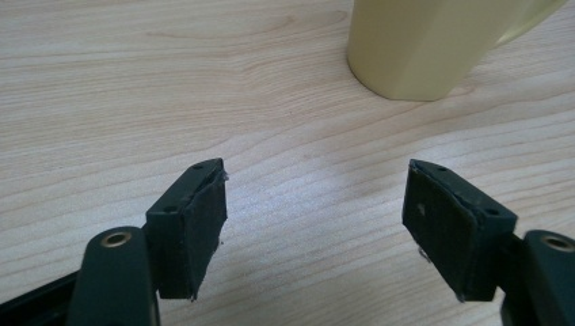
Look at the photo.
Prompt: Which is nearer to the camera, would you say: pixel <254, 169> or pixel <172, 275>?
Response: pixel <172, 275>

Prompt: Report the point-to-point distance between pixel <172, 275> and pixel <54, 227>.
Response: 3.4 in

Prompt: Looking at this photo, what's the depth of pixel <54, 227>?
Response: 4.8 in

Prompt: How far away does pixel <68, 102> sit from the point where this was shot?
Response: 6.1 in

